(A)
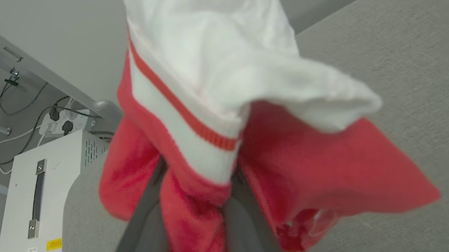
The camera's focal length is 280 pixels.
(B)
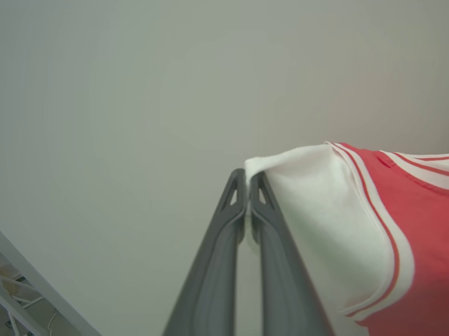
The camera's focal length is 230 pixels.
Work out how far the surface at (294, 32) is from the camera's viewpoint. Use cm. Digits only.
28.6
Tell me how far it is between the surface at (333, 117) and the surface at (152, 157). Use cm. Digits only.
27.1
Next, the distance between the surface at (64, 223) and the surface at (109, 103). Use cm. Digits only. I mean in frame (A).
30.4
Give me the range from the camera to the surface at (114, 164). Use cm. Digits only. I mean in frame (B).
34.3
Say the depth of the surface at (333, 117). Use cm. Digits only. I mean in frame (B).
32.2
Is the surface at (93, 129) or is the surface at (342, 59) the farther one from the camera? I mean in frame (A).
surface at (93, 129)
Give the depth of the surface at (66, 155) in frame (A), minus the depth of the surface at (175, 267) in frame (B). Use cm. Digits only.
27.2
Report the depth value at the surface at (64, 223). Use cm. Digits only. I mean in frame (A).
37.2
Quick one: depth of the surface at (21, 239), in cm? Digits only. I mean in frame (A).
58.3
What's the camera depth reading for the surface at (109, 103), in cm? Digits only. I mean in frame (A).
60.3
